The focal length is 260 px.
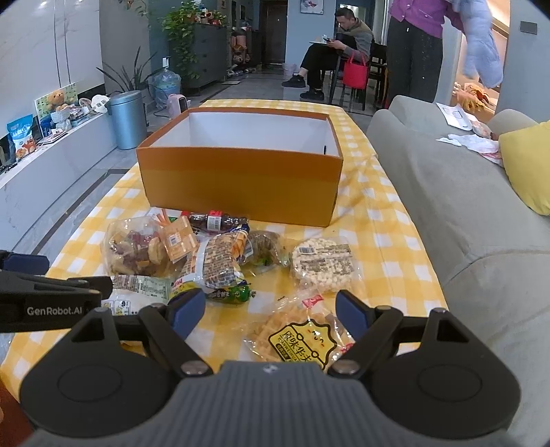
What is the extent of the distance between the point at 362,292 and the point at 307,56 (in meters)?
2.817

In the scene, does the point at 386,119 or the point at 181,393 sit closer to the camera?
the point at 181,393

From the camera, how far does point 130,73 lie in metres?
1.662

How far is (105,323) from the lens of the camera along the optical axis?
6.7 cm

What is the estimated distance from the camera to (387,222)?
15.47 inches

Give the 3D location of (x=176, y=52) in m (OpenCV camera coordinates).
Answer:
(-1.080, -2.005, 2.197)

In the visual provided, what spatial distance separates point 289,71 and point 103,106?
12.025ft

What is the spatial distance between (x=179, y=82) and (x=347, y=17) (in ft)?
5.927

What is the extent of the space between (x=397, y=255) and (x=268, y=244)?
18.6cm

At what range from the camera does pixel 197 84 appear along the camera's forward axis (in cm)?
261.1

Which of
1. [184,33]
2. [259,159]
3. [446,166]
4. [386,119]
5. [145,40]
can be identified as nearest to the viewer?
[259,159]

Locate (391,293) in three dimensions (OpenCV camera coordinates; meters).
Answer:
(0.145, 0.074, 0.288)

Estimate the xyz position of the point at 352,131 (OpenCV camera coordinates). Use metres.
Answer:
(0.237, -0.309, 0.713)

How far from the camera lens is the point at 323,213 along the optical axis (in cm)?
36.0

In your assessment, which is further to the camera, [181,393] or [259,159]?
[259,159]

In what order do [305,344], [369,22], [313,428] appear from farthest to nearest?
1. [369,22]
2. [305,344]
3. [313,428]

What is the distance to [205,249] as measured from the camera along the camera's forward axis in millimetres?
240

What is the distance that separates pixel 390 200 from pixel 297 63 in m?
4.720

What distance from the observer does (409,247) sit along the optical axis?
13.78 inches

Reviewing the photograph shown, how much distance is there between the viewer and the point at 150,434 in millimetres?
32

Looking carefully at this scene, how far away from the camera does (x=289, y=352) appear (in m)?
0.208

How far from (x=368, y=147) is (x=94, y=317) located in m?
0.684

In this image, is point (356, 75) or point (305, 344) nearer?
point (305, 344)
